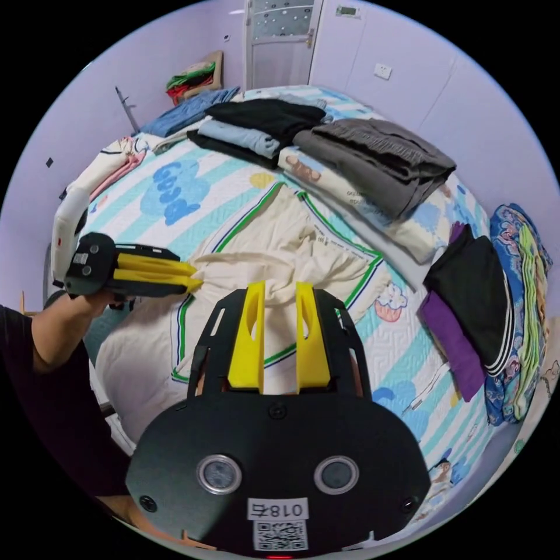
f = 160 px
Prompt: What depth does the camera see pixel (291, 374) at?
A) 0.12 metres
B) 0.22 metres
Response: B)

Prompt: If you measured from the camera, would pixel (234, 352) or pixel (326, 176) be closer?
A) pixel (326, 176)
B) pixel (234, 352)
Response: B)

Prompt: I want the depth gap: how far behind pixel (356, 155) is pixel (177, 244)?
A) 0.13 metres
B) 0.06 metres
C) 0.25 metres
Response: B)

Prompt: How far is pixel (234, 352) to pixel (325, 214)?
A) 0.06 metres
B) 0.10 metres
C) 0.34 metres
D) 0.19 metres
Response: C)

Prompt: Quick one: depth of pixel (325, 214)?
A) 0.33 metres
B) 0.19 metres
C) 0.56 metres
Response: A)

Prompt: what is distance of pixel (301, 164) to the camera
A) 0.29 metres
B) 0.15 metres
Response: A)

